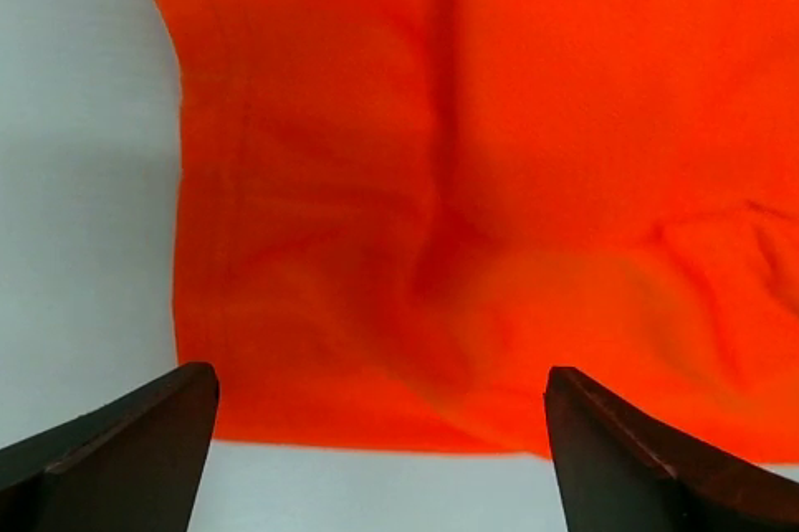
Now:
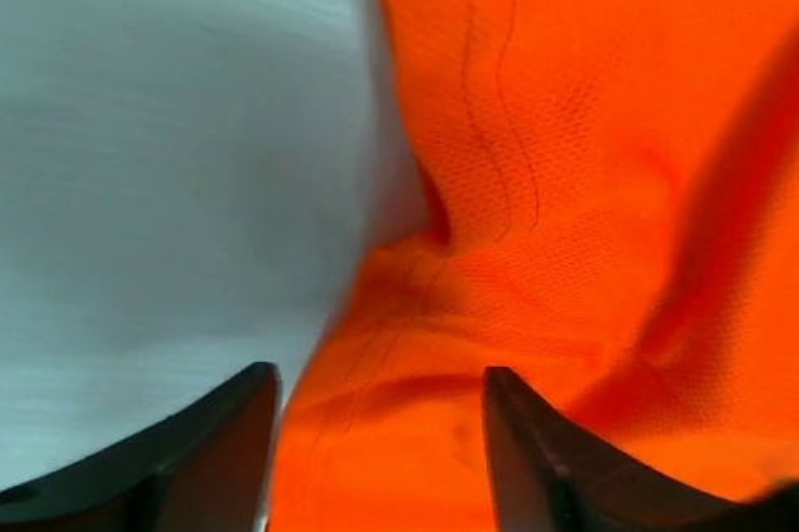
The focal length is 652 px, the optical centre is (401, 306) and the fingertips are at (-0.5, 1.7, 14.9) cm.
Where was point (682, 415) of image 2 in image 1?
[485, 246]
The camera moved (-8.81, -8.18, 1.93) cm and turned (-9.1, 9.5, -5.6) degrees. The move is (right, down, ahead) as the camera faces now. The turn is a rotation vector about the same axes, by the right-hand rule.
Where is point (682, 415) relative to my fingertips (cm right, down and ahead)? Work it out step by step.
Match in image 1: (485, 246)
Lens distortion: small
With the camera's turn undone = (485, 246) rotated by (9.1, -9.5, 5.6) degrees = (388, 143)
Shift in x = 388 − 682 = -294 px
Pixels from centre = 388 − 401 = -13 px
Depth = (focal length × move right − pixels from centre × move ahead) / shift = (652 × (-8.81) − (-13) × 1.93) / (-294) = (-5744.12 − (-25.09)) / (-294) = -5719.03 / (-294) = 19.5 cm
Right of the camera = (x − centre x) × depth / focal length = (682 − 401) × 19.5 / 652 = 8.4 cm
Down from the camera = (y − centre y) × depth / focal length = (415 − 306) × 19.5 / 652 = 3.3 cm
From the fingertips = (right, down, depth) − fingertips = (8.4, 3.3, 19.5) − (-0.5, 1.7, 14.9) = (8.9, 1.6, 4.6) cm
Would the fingertips close on that exact spot? no
